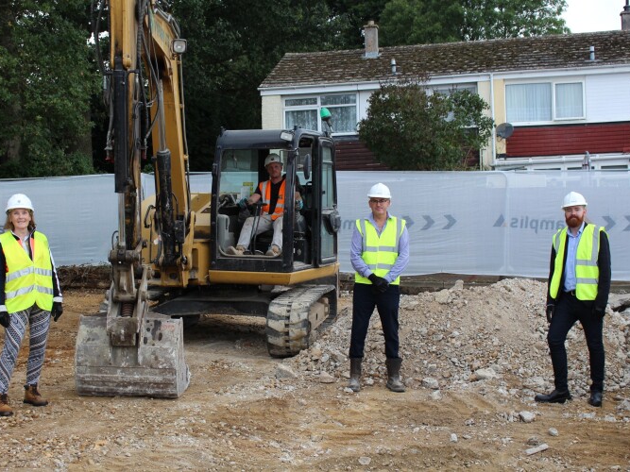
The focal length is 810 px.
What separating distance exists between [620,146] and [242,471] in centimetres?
1901

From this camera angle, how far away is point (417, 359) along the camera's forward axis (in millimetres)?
8448

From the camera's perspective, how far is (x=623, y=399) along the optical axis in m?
7.18

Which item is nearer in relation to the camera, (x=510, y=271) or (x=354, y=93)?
(x=510, y=271)

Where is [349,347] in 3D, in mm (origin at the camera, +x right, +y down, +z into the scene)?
(349, 1119, 8092)

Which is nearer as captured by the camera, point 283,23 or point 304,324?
point 304,324

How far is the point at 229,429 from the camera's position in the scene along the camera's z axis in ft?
20.3

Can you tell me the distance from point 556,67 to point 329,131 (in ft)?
43.5

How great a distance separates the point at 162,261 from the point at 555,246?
422 centimetres

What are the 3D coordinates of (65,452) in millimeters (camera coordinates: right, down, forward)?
(-1718, 1494, 5548)

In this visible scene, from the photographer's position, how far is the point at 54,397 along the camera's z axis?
7016mm

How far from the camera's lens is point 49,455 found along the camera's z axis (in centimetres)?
548

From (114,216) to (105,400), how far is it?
8440 mm

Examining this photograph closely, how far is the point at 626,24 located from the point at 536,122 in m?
6.01

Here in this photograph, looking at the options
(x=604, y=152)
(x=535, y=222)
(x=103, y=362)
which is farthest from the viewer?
(x=604, y=152)

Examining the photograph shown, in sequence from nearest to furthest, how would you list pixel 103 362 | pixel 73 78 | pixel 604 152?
1. pixel 103 362
2. pixel 73 78
3. pixel 604 152

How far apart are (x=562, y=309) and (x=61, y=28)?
14852 mm

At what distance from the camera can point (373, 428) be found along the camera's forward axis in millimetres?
6442

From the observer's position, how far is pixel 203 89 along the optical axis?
28.0 metres

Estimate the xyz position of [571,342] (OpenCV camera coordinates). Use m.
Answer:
(2.75, 1.14, 8.72)

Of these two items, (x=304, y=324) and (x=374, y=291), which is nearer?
(x=374, y=291)

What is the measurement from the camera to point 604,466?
5575 millimetres

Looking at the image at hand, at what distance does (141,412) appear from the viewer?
657cm
